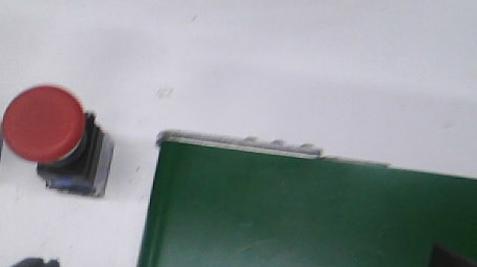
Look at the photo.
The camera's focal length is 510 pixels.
I'm wondering whether the red button at <43, 118> is less wide than 0.6 inches. Answer: no
